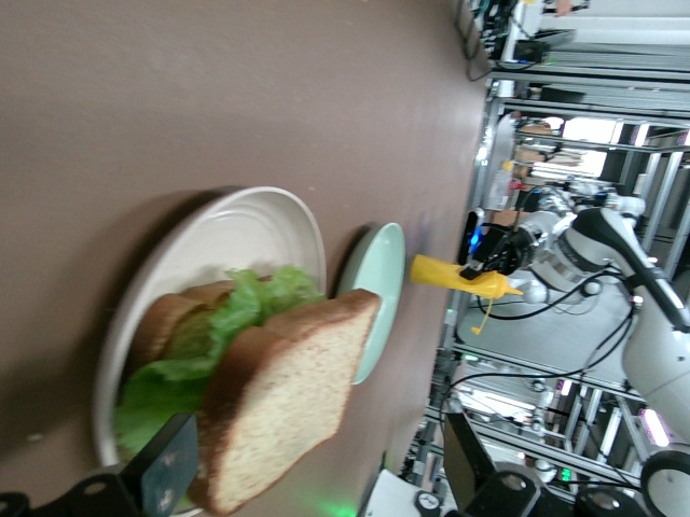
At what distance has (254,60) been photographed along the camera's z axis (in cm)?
24.7

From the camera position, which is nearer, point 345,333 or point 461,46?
point 345,333

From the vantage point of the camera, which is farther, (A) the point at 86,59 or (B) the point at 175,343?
(B) the point at 175,343

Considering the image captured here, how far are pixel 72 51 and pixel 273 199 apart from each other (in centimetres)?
13.0

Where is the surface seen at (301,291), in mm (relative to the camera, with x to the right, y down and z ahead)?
(-34, 20, 304)

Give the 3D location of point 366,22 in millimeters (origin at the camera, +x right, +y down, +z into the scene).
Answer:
(15, -218, 375)

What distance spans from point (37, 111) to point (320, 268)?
0.224 m

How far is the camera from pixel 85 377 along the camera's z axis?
0.611 feet

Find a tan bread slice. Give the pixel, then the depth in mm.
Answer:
[291,400], 220 mm

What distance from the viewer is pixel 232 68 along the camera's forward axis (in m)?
0.231

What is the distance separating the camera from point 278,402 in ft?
0.686

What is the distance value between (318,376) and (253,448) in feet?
0.172

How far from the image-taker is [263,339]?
0.658ft

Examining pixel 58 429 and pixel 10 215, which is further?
pixel 58 429

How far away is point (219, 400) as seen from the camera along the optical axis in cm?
18.6

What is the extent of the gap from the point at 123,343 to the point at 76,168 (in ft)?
0.240

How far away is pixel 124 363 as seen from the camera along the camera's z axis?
19.2cm

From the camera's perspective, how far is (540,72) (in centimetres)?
123.3
